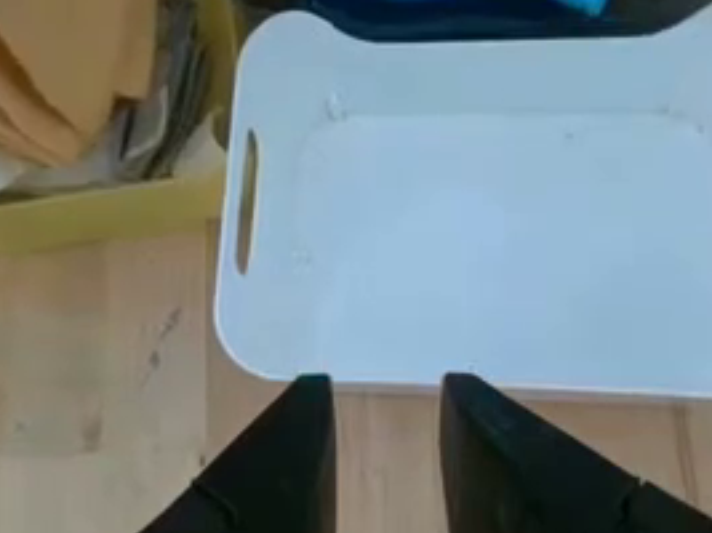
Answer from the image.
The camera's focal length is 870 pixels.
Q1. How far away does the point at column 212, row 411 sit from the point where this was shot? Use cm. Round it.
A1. Looks like 36 centimeters.

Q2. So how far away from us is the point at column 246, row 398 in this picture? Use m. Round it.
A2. Maybe 0.36 meters.

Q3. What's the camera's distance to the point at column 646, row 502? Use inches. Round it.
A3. 3 inches.

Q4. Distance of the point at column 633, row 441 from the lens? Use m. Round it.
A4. The point at column 633, row 441 sits about 0.34 meters away.

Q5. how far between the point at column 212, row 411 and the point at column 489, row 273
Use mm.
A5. They're about 129 millimeters apart.

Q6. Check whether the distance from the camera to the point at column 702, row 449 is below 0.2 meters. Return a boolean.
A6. false

